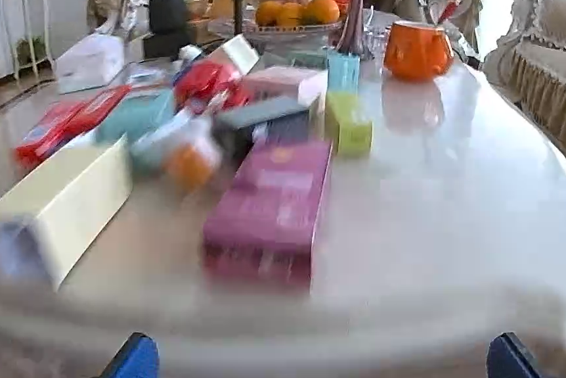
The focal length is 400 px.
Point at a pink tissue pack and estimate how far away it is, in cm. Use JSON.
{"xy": [260, 231], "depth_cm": 19.7}
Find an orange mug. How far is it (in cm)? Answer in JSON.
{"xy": [417, 49], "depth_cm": 52.6}
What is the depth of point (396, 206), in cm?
27.7
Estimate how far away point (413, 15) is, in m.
1.434
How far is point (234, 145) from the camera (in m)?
0.287
